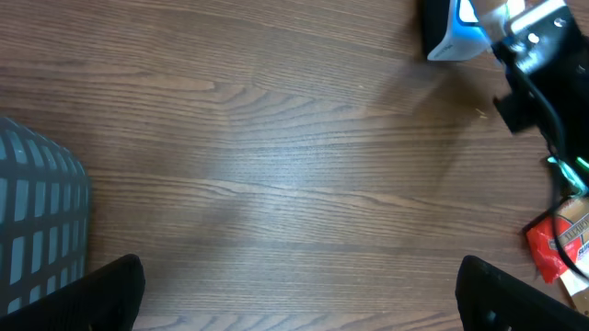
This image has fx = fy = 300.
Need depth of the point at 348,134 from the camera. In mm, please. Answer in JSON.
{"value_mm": 415}
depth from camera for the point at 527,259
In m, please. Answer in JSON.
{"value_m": 0.477}
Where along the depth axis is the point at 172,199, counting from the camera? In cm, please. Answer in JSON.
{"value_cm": 35.5}
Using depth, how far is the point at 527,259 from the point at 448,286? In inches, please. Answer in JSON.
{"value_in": 20.4}
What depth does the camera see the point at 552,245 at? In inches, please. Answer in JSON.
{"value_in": 17.5}
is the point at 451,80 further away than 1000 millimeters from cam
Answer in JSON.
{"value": false}
